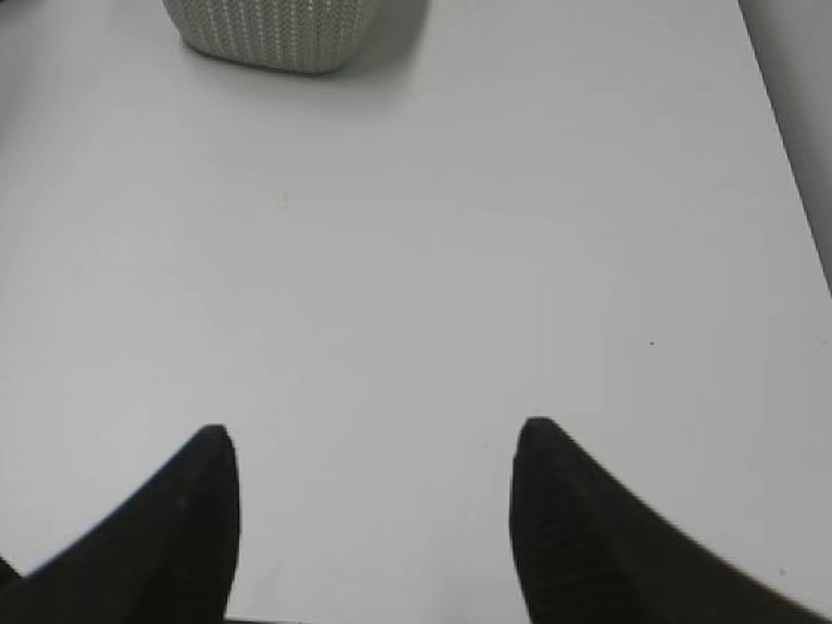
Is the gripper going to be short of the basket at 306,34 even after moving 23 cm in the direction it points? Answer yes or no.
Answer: Yes
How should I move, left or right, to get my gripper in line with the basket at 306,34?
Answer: Left
